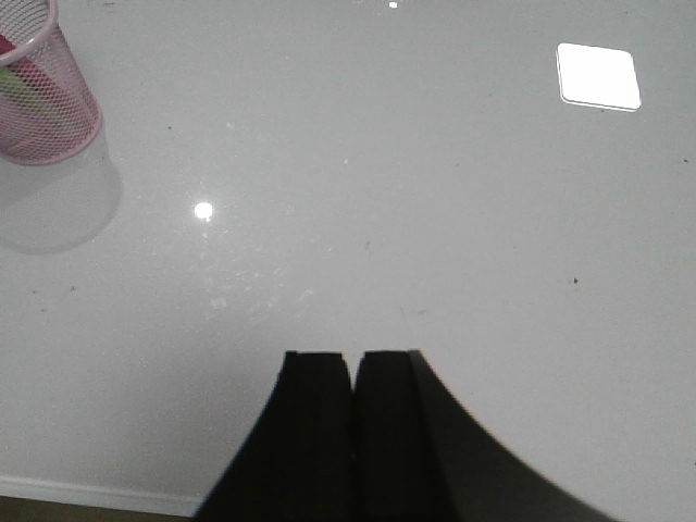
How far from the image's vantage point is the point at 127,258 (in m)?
0.37

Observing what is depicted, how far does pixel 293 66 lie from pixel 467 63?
0.512 feet

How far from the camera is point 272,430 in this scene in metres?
0.09

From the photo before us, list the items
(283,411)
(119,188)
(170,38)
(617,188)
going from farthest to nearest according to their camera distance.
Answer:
(170,38)
(617,188)
(119,188)
(283,411)

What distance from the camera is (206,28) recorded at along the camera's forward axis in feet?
1.57

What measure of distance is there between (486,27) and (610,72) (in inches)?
4.70

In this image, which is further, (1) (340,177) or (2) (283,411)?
(1) (340,177)

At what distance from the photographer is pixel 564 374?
352 mm

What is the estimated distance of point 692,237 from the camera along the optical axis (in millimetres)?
410

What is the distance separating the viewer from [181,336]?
34.5 cm

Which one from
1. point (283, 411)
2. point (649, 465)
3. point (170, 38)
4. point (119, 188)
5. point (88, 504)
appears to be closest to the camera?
point (283, 411)

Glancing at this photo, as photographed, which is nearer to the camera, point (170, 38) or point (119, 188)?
point (119, 188)

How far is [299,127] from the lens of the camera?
43.4cm

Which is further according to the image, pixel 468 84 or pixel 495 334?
pixel 468 84

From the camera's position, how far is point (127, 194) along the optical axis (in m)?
0.39

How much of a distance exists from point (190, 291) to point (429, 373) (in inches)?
11.08

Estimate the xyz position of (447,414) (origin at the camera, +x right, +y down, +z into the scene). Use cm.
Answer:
(1.7, 2.8, 9.0)

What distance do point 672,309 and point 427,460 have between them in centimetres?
36.7

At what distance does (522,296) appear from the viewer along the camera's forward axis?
14.80 inches

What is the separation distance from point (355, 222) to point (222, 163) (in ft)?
0.37

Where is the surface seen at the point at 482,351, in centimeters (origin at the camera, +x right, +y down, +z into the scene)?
(9.1, 6.8, 35.5)

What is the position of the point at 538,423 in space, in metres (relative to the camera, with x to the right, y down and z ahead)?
(0.121, 0.109, 0.335)

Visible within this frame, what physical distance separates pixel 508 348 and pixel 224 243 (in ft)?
0.68
